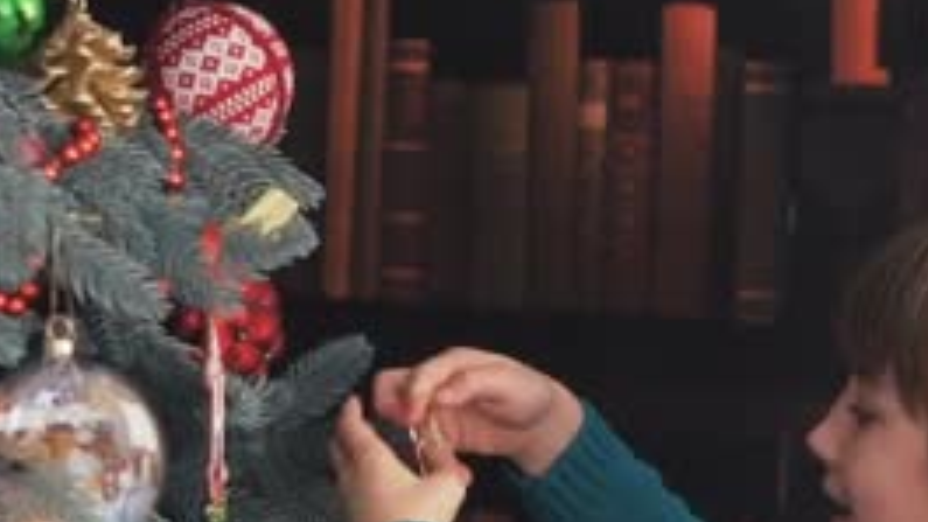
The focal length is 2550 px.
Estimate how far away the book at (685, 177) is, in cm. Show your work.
Endpoints: (691, 1), (679, 316)
Physical size ≈ 29.0 cm
Size in pixels = √((691 - 679)² + (316 - 1)²) = 315 px
Depth = focal length × physical size / size in pixels = 2550 × 29.0 / 315 = 234.8 cm
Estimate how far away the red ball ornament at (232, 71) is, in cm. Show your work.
Endpoints: (232, 1), (232, 134)
Physical size ≈ 8.1 cm
Size in pixels = 134 - 1 = 133 px
Depth = focal length × physical size / size in pixels = 2550 × 8.1 / 133 = 155.3 cm
